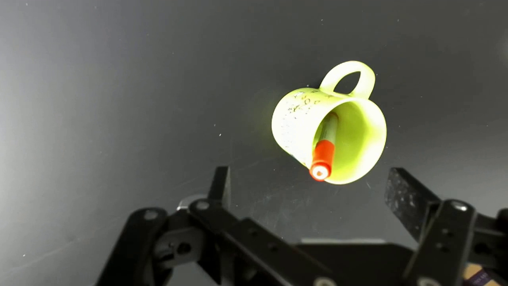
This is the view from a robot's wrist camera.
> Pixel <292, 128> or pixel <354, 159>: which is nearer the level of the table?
Pixel <292, 128>
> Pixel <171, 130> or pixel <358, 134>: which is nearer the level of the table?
Pixel <171, 130>
